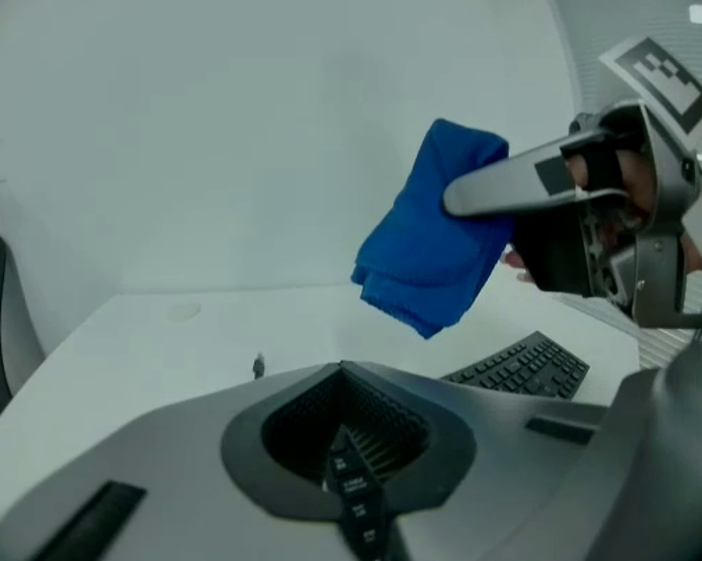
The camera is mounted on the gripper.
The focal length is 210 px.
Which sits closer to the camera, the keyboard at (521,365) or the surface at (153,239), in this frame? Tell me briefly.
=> The keyboard at (521,365).
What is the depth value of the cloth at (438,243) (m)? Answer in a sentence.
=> It's about 0.123 m away.
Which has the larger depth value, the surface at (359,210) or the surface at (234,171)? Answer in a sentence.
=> The surface at (359,210), it's more distant.
